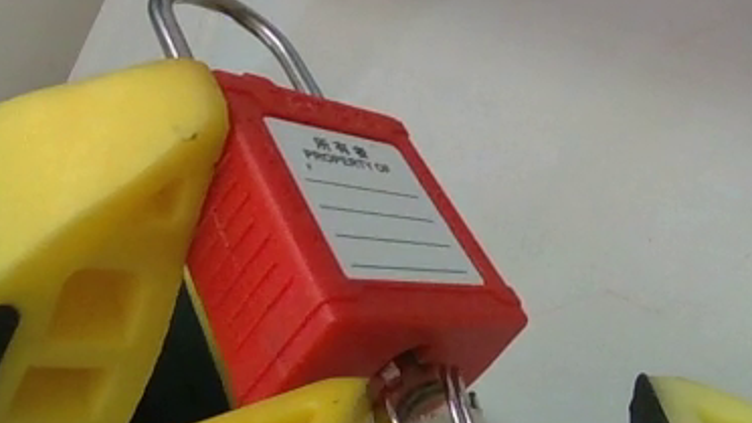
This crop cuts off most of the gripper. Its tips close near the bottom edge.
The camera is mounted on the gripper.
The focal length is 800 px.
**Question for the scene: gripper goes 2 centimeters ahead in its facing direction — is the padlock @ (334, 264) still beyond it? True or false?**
false

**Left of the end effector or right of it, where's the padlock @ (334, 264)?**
left

